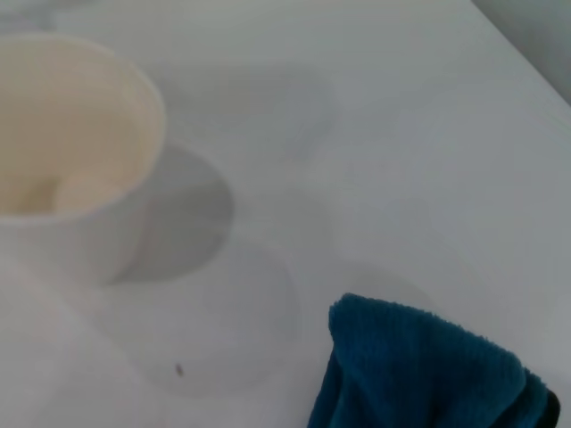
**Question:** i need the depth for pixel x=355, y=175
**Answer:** Approx. 29.3 cm.

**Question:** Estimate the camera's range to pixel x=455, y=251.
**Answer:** Approx. 27.8 cm.

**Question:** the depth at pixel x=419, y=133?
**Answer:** Approx. 31.6 cm.

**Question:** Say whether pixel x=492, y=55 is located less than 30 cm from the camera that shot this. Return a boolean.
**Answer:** False

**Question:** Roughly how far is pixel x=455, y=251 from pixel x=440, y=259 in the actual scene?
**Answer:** Approx. 1.1 cm.

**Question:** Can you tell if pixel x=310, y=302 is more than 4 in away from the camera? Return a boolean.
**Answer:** True

